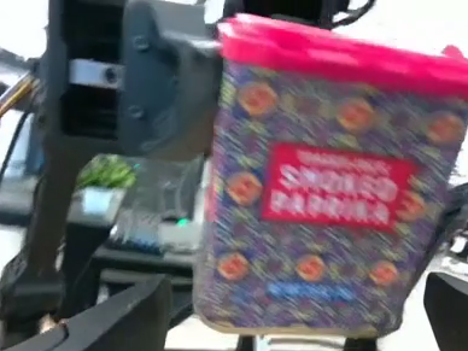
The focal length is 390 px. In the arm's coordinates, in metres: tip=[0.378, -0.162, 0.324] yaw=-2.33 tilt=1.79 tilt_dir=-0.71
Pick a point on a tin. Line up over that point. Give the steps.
Tin: pixel (328, 194)
Going straight down, the gripper lands at: (301, 288)
Gap right in the picture ≈ 0.000 m
Gap up in the picture ≈ -0.010 m, after correcting for the viewing angle (in raw pixels, the point is above the landing spot)
Picture right, in the arm's axes = (cos(yaw), sin(yaw)) = (cos(-2.33), sin(-2.33)) = (-0.688, -0.725)
Picture up, in the arm's axes = (-sin(yaw), cos(yaw)) = (0.725, -0.688)
Move = gap right × picture right + gap up × picture up = 0.000 × (-0.688, -0.725) + (-0.010) × (0.725, -0.688) = (-0.007, 0.007) m
Target = tip + move = (0.378, -0.162) + (-0.007, 0.007) = (0.371, -0.155) m
Distance to move = √((-0.007)² + 0.007²) = 0.010 m
Lined up before the move (within 0.02 m)? 0.010 < 0.02, so yes
